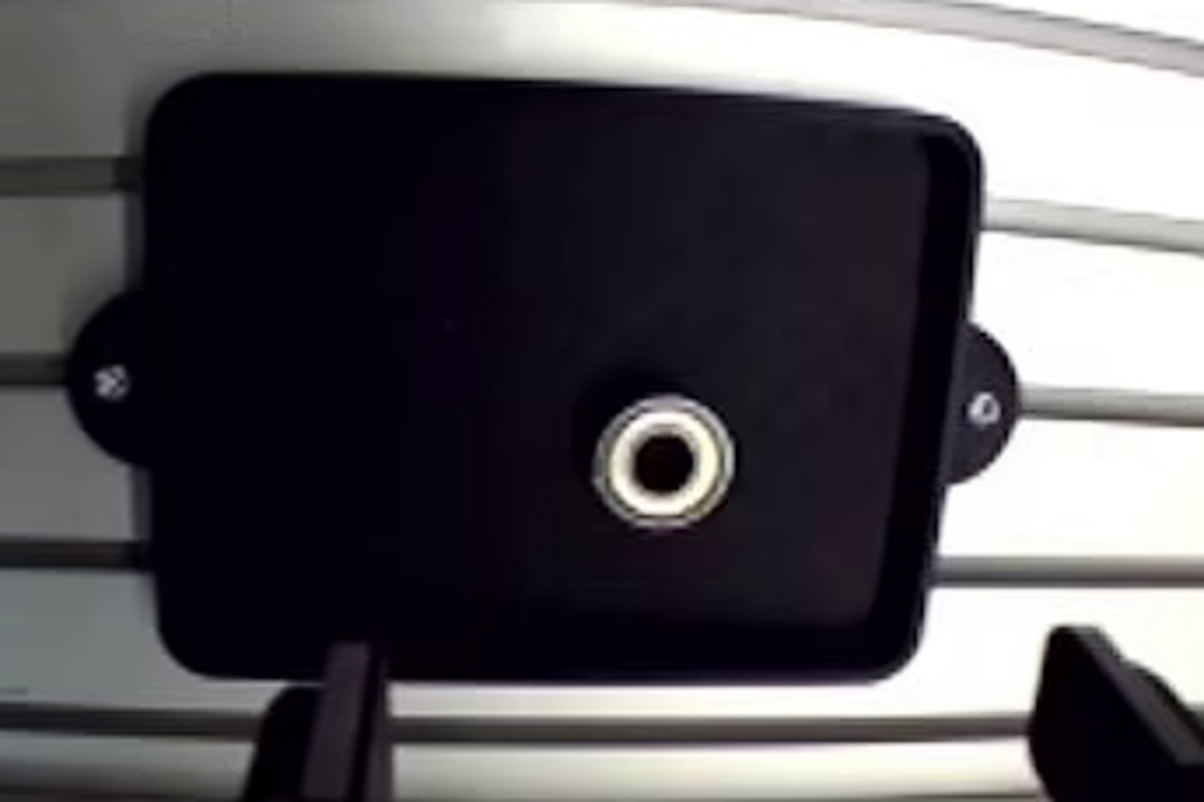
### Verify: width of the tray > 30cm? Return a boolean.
false

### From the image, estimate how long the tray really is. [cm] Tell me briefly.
around 22cm

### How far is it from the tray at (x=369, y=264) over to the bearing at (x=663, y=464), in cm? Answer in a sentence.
The distance is about 9cm.

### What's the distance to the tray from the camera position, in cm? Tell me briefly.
32cm.

